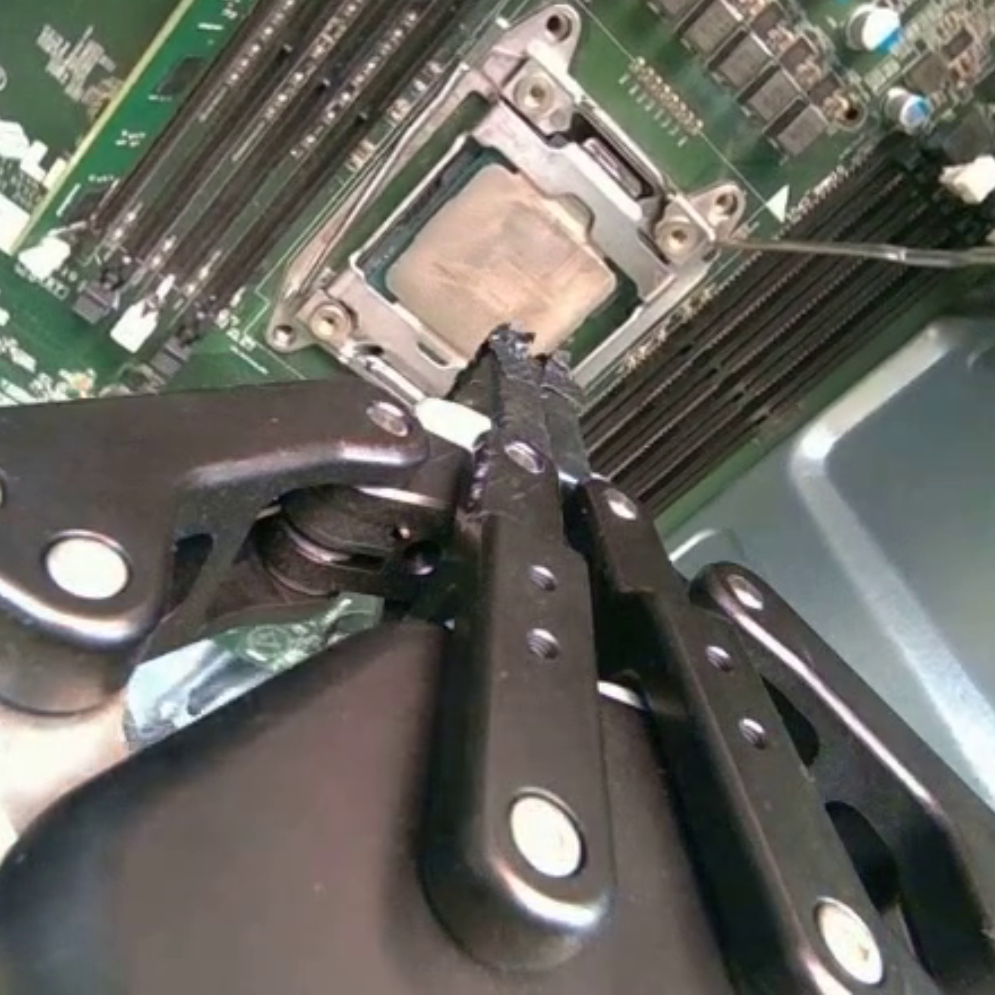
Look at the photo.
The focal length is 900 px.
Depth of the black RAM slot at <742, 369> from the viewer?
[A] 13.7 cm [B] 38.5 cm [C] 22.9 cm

C

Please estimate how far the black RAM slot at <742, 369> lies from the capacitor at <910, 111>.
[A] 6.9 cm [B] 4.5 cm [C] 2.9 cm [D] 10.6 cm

A

